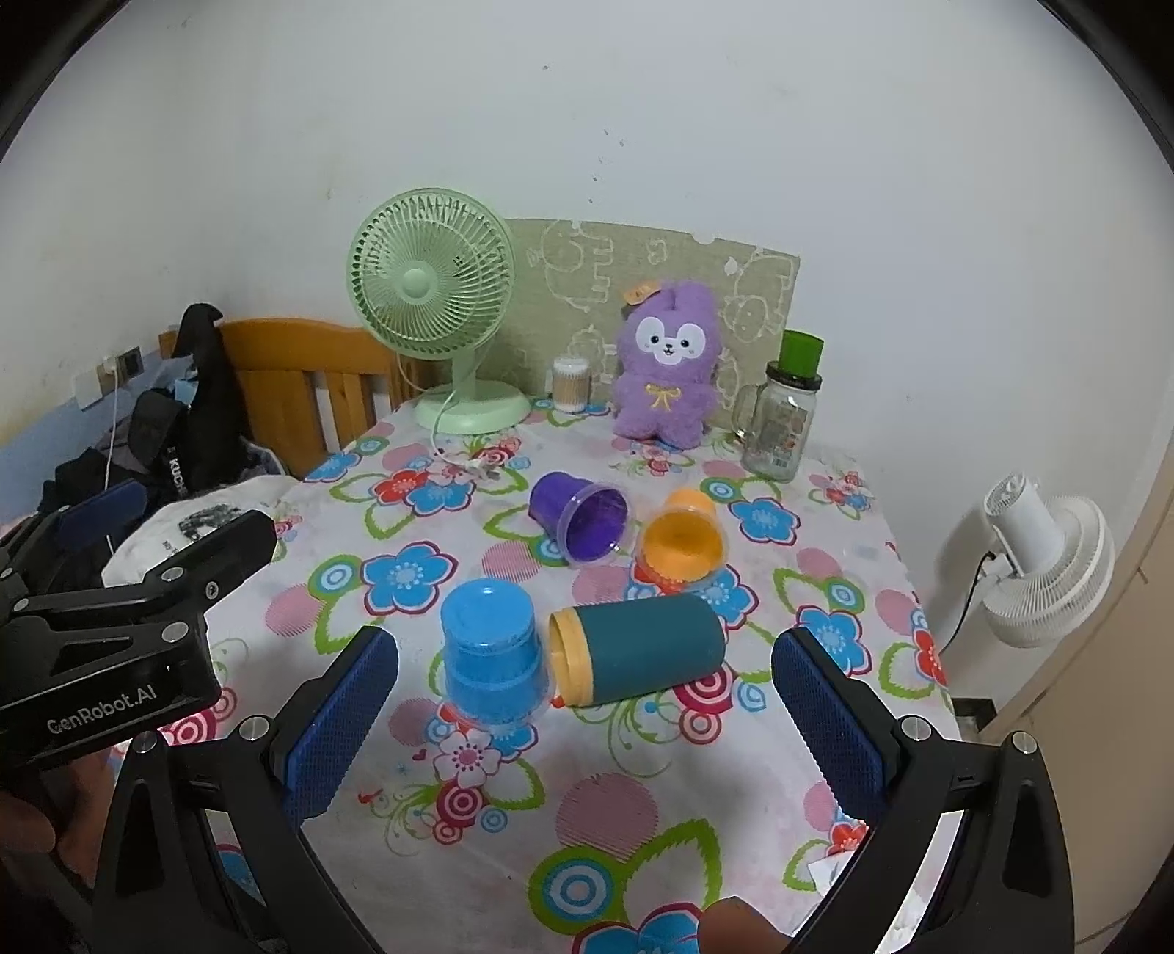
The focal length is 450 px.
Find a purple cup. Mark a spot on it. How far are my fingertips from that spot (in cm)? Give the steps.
Where the fingertips would meet: pixel (587, 628), depth ≈ 12.9 cm
Purple cup: pixel (564, 508), depth ≈ 36.1 cm
Ahead = object depth − fingertip depth = 36.1 − 12.9 = 23.2 cm
Right of the fingertips ≈ -1.6 cm
Down from the fingertips ≈ -3.3 cm
Distance = √(ahead² + right² + down²) = √(23.2² + (-1.6)² + (-3.3)²) = 23.5 cm
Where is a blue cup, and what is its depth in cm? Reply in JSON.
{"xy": [495, 660], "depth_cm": 23.3}
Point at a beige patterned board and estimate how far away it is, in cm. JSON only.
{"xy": [577, 269], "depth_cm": 60.1}
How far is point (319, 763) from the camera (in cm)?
6.5
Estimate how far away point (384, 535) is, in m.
0.41
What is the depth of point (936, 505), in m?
0.64
